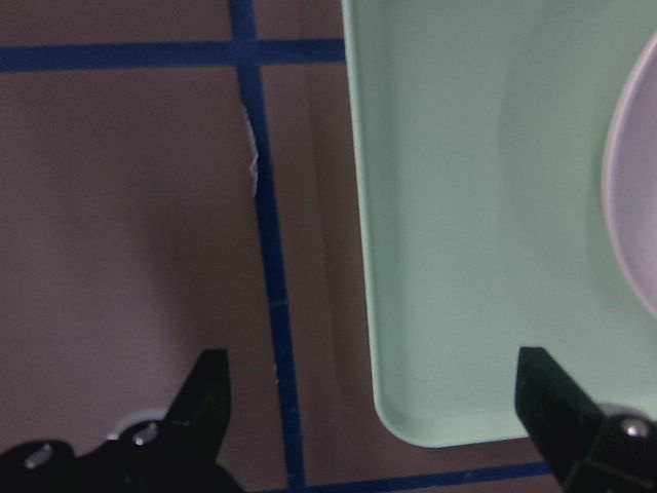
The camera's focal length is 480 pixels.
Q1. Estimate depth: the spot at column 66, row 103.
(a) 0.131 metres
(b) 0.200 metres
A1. b

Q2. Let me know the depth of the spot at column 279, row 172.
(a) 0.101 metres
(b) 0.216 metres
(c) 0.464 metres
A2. b

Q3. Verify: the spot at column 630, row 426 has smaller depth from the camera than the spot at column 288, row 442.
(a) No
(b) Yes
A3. b

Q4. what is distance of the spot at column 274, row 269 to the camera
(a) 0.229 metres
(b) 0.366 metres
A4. a

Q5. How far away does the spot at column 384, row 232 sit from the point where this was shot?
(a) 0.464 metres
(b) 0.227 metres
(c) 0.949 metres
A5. b

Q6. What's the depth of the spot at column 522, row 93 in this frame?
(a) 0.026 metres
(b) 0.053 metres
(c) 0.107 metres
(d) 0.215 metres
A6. d

